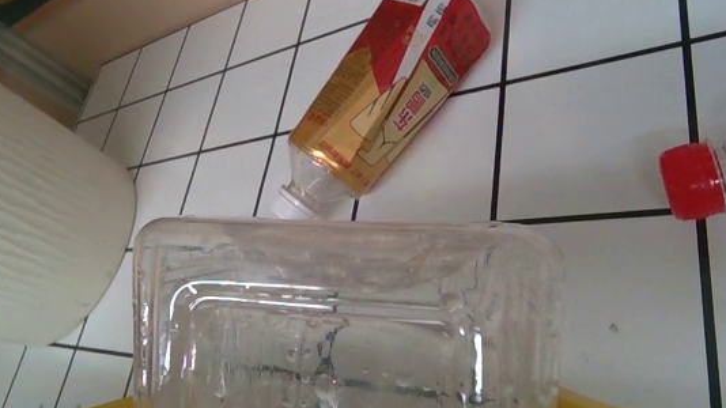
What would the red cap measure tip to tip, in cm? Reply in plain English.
The length of the red cap is about 3.3 cm.

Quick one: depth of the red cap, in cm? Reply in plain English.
Relative to the camera, the red cap sits at a depth of 23.0 cm.

